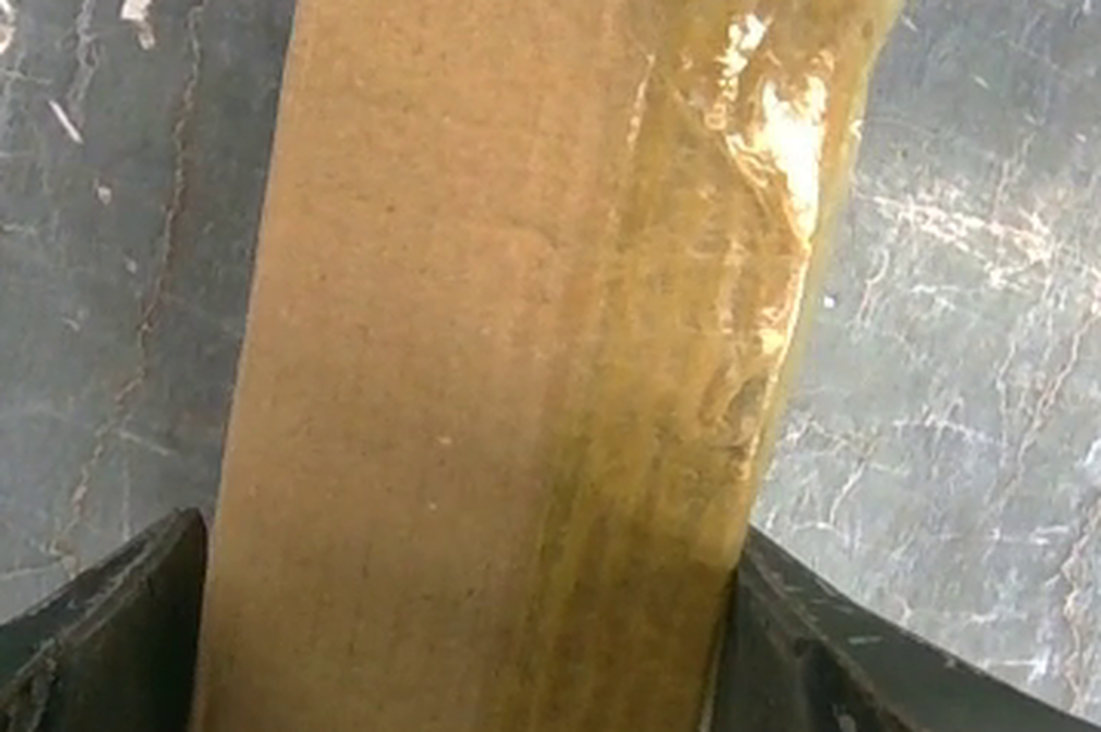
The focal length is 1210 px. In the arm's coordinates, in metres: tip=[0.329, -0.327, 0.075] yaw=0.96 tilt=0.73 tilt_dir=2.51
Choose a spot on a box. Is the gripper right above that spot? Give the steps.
Box: at (576, 90)
Spot straight below the gripper: (442, 544)
Error right in the image ~ 0.013 m
Error up in the image ~ 0.051 m
Image right, in the arm's axes = (cos(yaw), sin(yaw)) = (cos(0.96), sin(0.96)) = (0.574, 0.819)
Image up, in the arm's axes = (-sin(yaw), cos(yaw)) = (-0.819, 0.574)
Move = error right * image right + error up * image up = 0.013 * (0.574, 0.819) + 0.051 * (-0.819, 0.574) = (-0.034, 0.040) m
New position = tip + move = (0.329, -0.327) + (-0.034, 0.040) = (0.295, -0.287) m
Distance to move = sqrt((-0.034)**2 + 0.040**2) = 0.052 m
Lined up (within 0.02 m)? 0.052 >= 0.02, so no
